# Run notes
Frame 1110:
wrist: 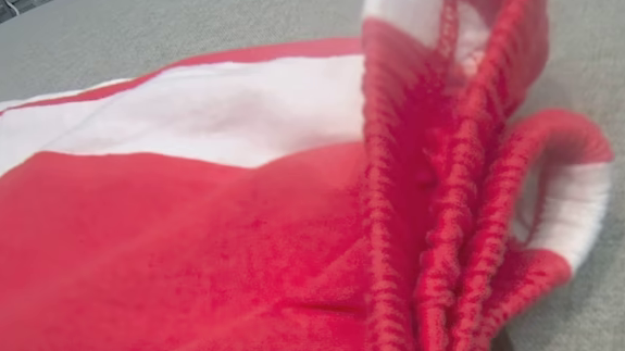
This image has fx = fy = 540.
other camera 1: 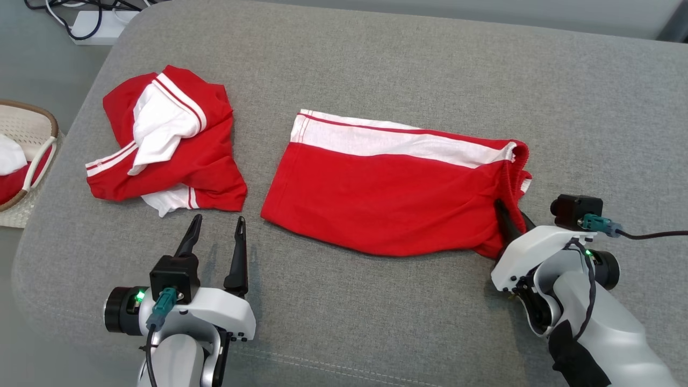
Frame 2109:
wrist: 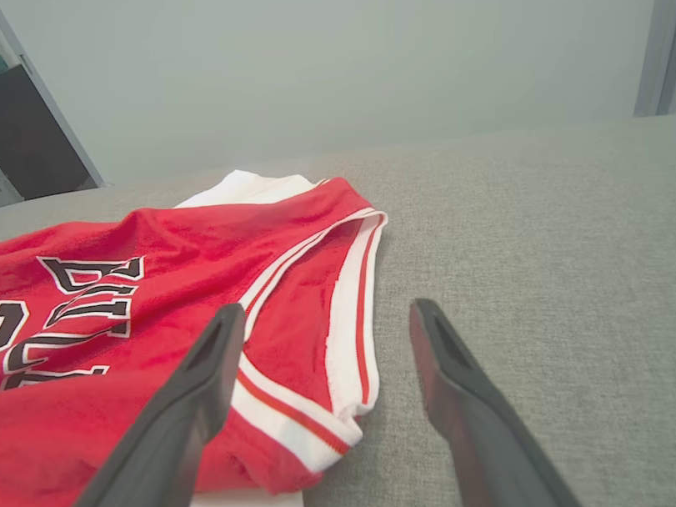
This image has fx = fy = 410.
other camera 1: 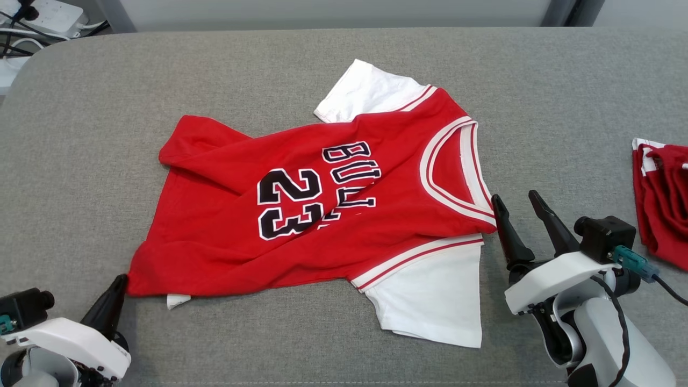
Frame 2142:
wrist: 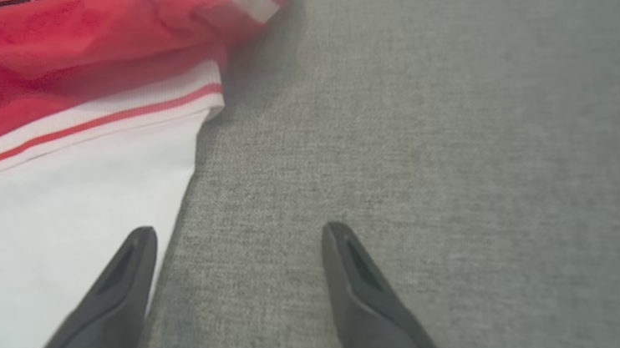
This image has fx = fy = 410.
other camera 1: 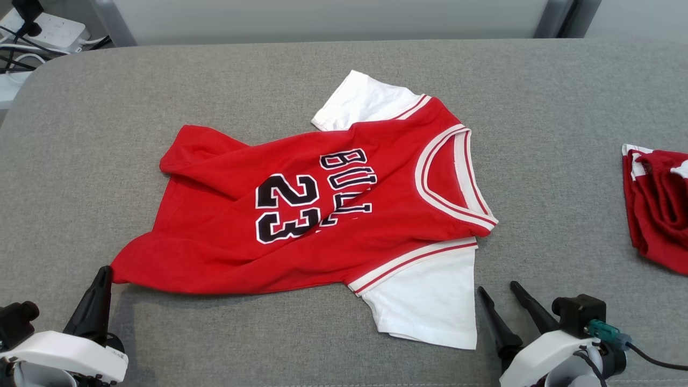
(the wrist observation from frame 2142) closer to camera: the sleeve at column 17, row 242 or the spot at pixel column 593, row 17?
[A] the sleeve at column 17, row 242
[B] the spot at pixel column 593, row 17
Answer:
A
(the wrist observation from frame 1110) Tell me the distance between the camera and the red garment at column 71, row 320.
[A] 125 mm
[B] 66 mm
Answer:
A
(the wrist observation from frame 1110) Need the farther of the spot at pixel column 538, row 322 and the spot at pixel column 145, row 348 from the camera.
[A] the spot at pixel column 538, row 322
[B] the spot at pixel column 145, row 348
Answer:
B
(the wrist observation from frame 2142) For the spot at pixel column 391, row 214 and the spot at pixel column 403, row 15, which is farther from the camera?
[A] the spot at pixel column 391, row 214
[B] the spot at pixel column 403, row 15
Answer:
B
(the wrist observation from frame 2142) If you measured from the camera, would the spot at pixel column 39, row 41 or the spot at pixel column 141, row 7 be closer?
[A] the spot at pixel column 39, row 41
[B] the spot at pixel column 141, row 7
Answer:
B
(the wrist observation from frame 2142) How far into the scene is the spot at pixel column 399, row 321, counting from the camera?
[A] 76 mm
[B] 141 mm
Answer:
A
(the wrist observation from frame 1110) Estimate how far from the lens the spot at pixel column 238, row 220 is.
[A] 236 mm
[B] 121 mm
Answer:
B
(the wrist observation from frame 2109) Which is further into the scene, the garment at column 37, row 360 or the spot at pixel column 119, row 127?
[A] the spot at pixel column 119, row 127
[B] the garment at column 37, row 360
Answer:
A
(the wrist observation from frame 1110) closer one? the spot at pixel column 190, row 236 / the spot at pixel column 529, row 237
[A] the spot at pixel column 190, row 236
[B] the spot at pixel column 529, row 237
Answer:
B
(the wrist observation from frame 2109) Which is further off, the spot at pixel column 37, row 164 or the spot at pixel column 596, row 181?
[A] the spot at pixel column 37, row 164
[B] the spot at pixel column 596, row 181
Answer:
A
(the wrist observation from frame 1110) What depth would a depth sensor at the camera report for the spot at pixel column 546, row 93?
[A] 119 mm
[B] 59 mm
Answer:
A
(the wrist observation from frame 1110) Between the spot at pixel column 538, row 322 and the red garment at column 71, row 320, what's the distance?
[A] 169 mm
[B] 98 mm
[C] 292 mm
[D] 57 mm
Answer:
B
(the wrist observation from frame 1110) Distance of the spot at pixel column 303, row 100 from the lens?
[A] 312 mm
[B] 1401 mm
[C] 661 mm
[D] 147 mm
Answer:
D
